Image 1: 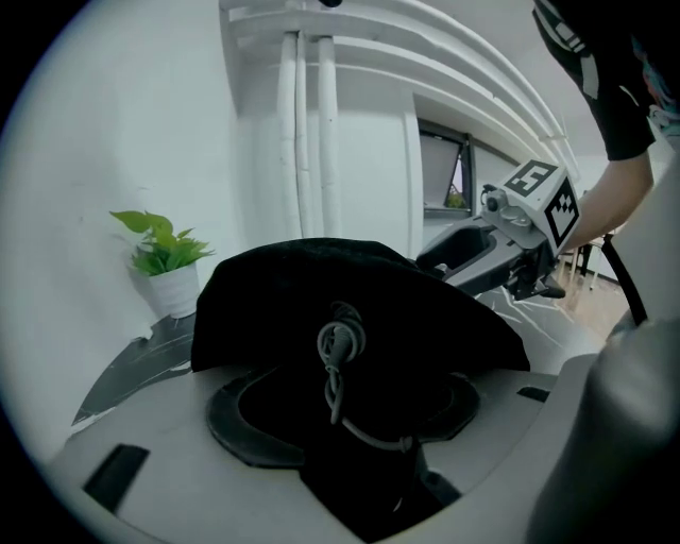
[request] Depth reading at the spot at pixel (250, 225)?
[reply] 78.5 cm.
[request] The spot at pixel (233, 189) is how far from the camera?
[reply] 65.7 cm.
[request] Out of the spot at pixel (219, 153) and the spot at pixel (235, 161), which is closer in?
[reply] The spot at pixel (219, 153).
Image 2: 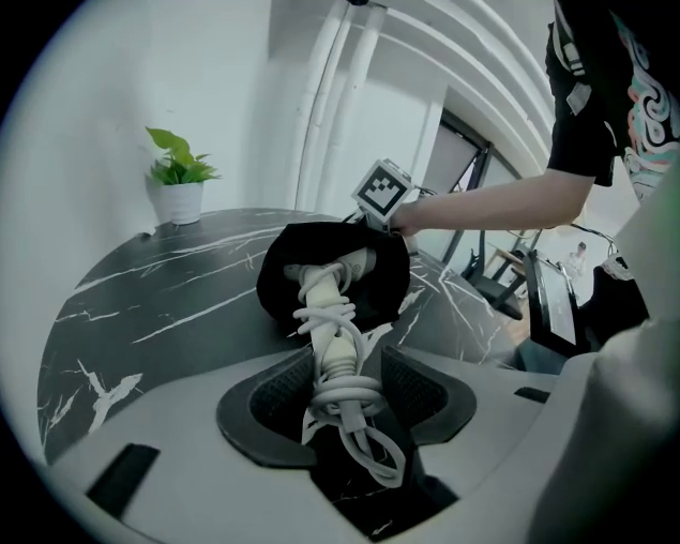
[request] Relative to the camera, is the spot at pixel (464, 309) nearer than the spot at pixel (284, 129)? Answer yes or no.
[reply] Yes.
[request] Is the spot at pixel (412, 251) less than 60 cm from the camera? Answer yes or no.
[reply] Yes.
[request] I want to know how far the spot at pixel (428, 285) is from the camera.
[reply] 29.2 cm.
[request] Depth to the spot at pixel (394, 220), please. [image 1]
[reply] 98.8 cm.
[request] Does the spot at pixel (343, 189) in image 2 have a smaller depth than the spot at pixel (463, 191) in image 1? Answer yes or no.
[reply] Yes.
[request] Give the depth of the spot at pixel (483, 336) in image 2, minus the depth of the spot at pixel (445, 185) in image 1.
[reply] -128.2 cm.
